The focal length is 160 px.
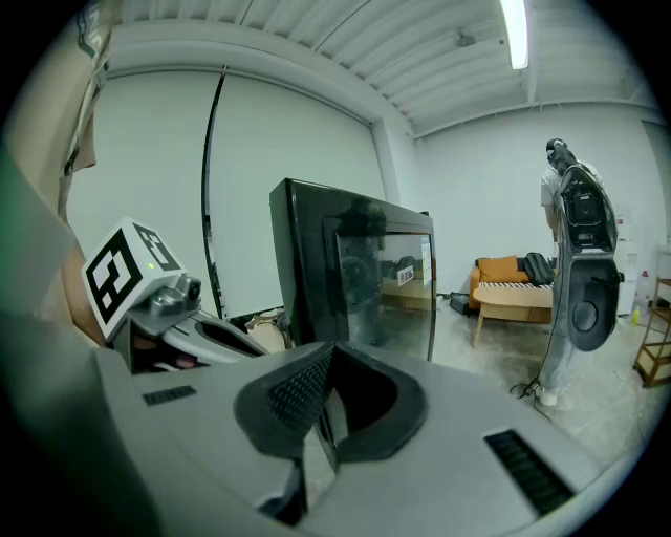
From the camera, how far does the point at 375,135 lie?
64.44 inches

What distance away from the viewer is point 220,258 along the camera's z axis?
2.787 feet

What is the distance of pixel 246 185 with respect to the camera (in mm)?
901

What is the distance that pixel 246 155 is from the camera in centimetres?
87.3

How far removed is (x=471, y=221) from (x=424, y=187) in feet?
2.941

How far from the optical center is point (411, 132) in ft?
6.362

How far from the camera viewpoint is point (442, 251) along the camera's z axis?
7.411ft

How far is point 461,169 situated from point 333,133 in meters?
1.957

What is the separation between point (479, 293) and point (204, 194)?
2.464 metres

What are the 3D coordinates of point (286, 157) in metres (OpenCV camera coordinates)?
(-0.380, -0.822, 1.044)

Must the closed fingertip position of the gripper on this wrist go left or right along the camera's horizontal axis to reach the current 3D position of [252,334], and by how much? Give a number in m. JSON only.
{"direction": "left", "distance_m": 0.496}

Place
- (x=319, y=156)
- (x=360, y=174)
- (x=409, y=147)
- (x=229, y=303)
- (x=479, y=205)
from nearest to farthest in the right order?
(x=229, y=303) < (x=319, y=156) < (x=360, y=174) < (x=479, y=205) < (x=409, y=147)

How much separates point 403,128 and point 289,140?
6.198 feet

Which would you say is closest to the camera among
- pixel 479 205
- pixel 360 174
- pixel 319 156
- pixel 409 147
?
pixel 319 156

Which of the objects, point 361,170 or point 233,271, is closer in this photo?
point 233,271

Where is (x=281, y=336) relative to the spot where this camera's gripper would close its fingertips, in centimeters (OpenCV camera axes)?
(-31.4, 36.1, 74.4)

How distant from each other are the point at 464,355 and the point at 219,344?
174.8 centimetres

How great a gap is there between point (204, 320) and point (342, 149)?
1732 millimetres

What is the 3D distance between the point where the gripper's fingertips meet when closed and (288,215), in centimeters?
9.2

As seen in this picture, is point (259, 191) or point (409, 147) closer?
point (259, 191)

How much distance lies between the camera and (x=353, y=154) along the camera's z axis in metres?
1.457

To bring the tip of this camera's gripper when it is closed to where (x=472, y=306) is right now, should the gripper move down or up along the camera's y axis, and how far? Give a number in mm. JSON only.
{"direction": "down", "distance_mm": 465}

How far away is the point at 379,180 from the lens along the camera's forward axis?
1691mm

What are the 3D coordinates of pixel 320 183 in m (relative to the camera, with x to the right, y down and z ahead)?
(-0.136, -0.688, 1.230)

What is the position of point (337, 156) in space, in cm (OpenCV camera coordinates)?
(0.5, -102.6, 132.4)

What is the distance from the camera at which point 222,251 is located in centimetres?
85.3

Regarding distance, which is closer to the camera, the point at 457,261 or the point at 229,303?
the point at 229,303
